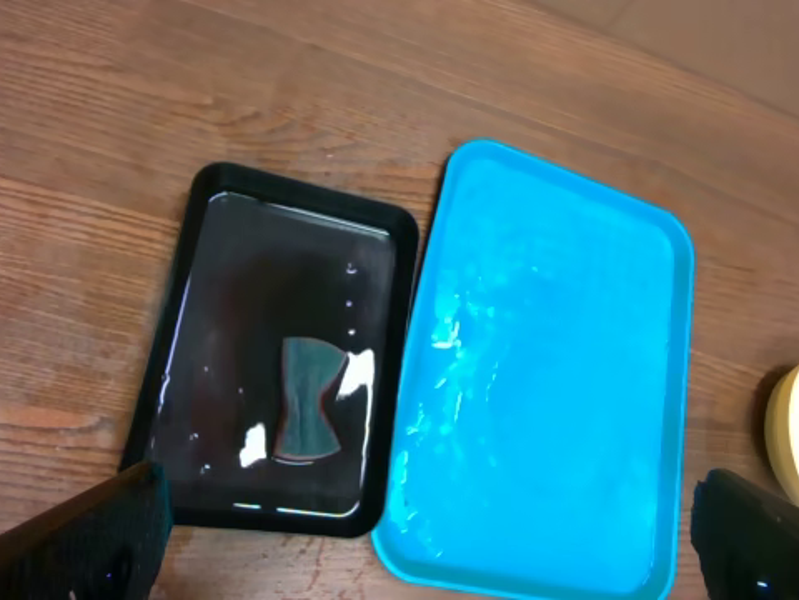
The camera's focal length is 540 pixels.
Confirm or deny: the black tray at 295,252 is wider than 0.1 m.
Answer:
Yes
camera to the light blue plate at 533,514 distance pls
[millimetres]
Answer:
It's roughly 487 mm from the lens.
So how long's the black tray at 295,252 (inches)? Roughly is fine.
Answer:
About 11 in, I think.
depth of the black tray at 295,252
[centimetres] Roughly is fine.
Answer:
Its depth is about 47 cm.
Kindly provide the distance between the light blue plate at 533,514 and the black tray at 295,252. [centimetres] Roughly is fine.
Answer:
Estimated: 31 cm.
